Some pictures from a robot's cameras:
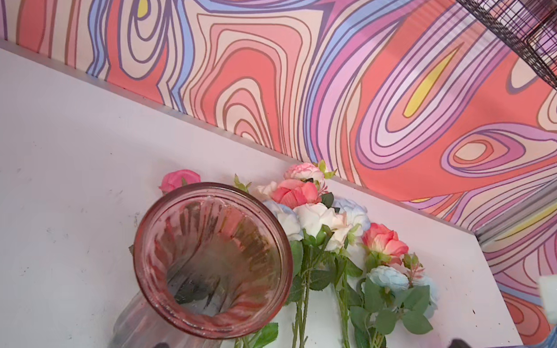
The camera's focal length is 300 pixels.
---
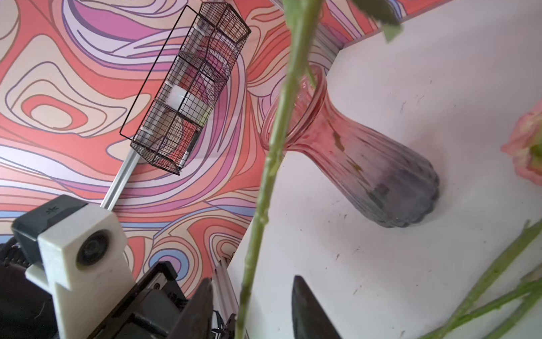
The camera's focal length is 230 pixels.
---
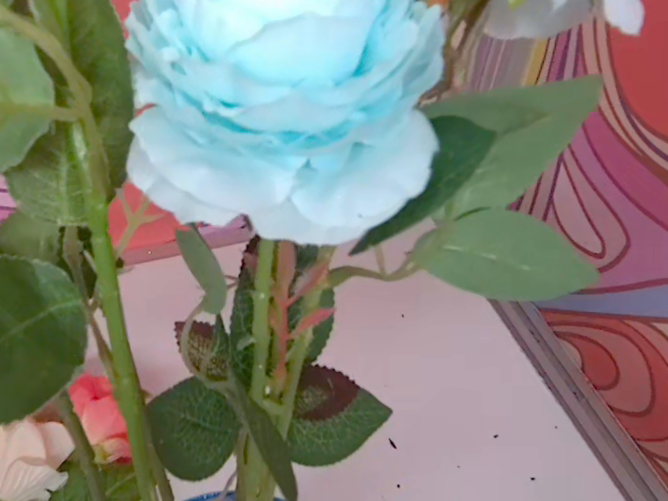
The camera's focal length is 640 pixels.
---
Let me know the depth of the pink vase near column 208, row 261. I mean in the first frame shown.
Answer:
0.253 m
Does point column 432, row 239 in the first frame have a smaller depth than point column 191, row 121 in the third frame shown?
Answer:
no
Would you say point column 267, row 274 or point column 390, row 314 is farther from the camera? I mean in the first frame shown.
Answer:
point column 390, row 314
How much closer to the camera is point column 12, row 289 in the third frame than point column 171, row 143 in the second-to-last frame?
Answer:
0.468 m
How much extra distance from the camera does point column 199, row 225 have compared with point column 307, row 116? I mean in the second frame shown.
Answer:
0.476 m
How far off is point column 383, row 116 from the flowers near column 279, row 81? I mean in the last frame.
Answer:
0.022 m
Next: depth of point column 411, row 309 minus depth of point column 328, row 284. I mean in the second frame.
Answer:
-0.098 m
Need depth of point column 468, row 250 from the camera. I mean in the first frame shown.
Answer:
0.718 m
